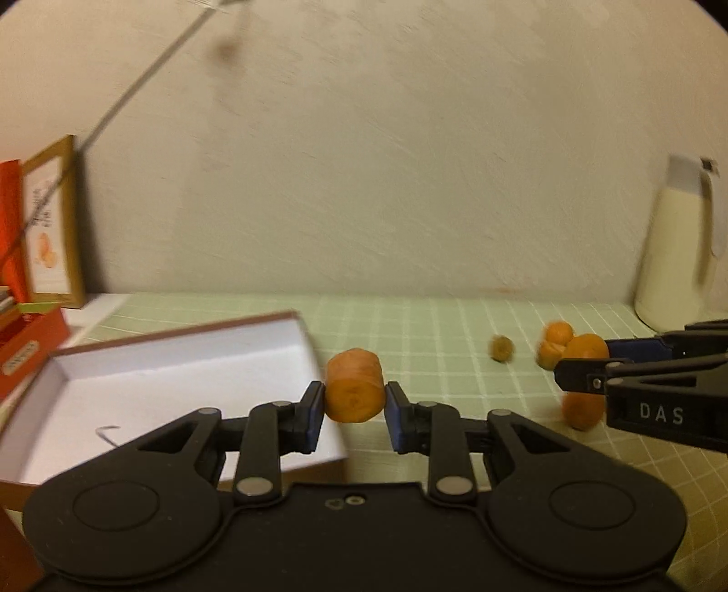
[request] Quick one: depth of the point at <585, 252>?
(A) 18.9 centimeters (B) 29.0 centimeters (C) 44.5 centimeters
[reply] C
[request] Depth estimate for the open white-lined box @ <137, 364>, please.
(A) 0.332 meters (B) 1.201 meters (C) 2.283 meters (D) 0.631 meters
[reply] A
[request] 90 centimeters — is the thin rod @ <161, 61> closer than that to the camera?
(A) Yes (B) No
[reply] A
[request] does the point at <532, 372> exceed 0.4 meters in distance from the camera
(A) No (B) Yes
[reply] A
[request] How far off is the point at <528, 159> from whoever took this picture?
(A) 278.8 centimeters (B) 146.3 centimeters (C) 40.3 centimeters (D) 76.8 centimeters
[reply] C
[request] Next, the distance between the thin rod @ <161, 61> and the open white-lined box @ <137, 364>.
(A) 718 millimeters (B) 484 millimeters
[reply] B
